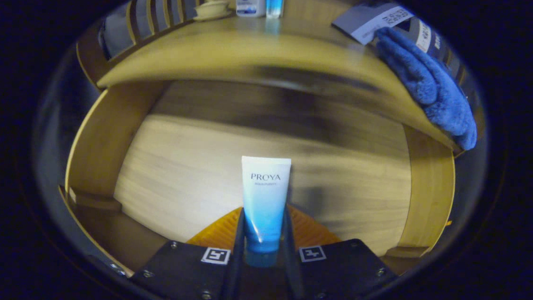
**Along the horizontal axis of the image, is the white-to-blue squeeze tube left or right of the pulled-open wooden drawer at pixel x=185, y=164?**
right

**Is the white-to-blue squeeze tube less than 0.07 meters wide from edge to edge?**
yes

